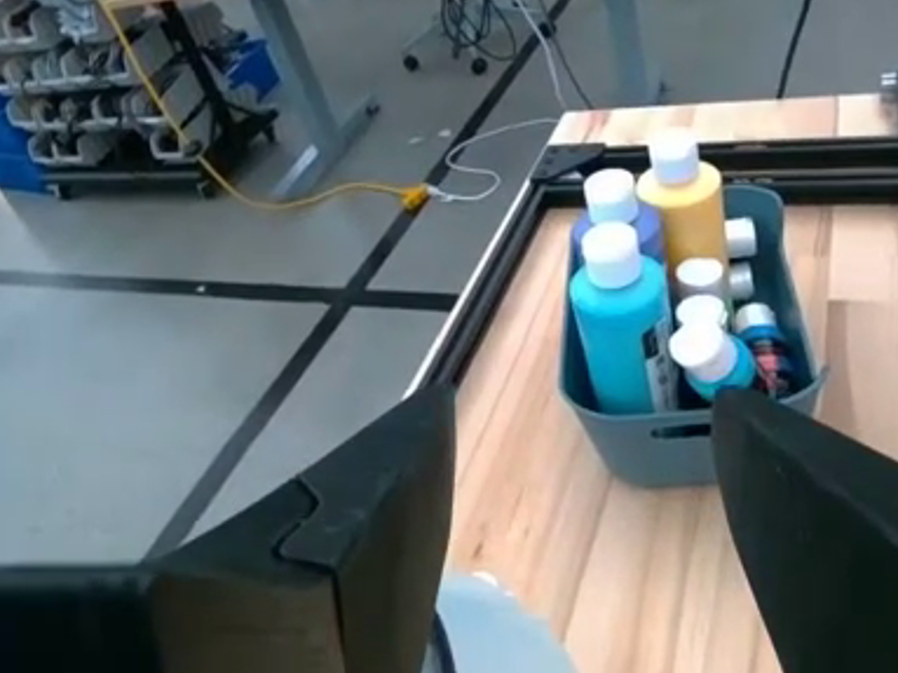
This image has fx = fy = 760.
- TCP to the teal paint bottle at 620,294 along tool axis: 25.8 centimetres
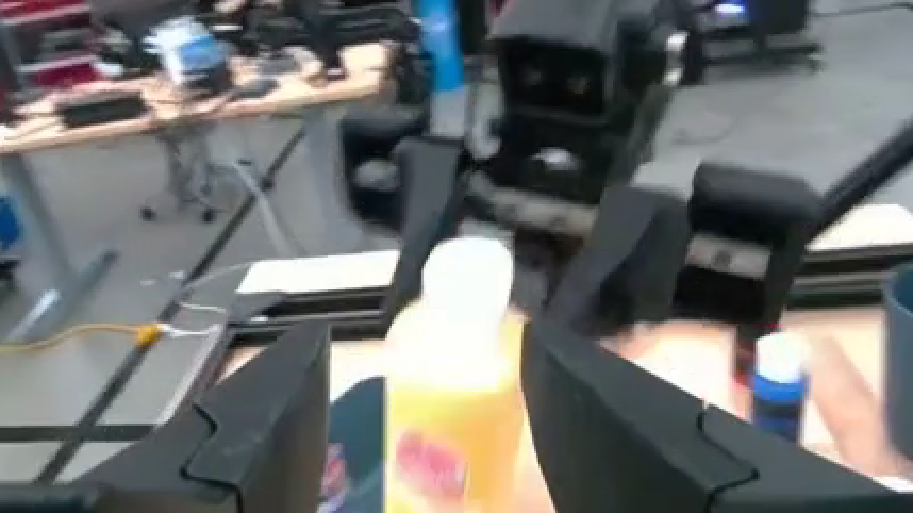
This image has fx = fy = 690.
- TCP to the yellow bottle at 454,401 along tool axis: 9.0 centimetres
